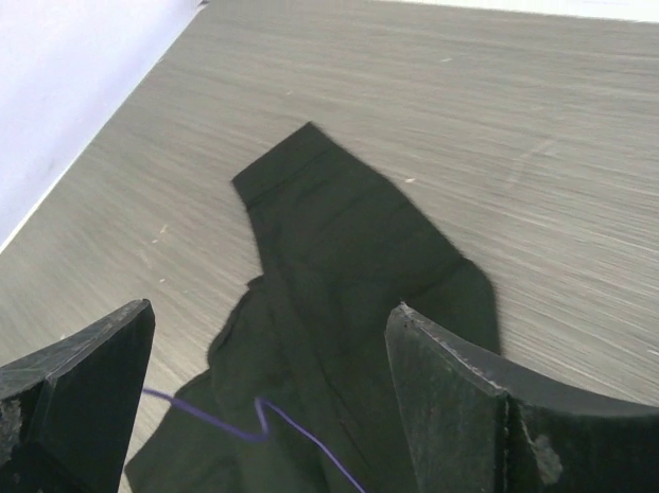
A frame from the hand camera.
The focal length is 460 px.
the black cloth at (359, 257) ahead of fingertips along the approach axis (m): 0.17
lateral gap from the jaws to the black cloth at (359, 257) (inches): right 3
